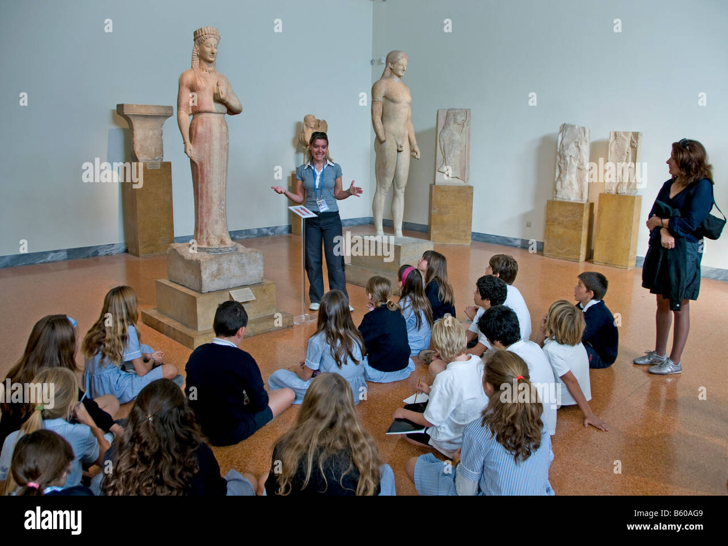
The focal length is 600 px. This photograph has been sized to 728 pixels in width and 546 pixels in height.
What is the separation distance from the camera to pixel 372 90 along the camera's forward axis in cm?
717

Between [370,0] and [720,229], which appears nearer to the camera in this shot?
[720,229]

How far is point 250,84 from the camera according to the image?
10.1m

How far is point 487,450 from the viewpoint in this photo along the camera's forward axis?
8.27 feet

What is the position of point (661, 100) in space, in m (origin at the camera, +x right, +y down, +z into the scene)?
(4.07, -2.35, 8.17)

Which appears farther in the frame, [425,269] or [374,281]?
[425,269]

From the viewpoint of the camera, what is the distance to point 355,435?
7.75 feet

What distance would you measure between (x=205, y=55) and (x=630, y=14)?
625 cm

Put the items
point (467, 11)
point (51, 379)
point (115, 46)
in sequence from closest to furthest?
1. point (51, 379)
2. point (115, 46)
3. point (467, 11)

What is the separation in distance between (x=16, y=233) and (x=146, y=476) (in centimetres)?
697

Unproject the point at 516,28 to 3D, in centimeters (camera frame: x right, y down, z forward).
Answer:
(244, -391, 956)

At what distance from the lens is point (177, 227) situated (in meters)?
9.62

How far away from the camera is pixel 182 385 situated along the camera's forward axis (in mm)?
4320

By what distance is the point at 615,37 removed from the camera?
27.9 feet

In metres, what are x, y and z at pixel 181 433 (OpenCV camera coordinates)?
(-0.73, 0.64, 2.39)

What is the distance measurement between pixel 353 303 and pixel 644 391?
309 cm

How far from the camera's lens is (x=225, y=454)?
3.47 m

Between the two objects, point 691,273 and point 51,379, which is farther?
point 691,273

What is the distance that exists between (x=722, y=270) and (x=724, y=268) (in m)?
0.03

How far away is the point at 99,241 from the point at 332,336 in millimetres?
6276

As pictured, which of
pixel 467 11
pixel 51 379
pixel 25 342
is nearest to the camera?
pixel 51 379

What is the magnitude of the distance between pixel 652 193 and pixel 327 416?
7514mm

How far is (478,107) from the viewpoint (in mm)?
10251
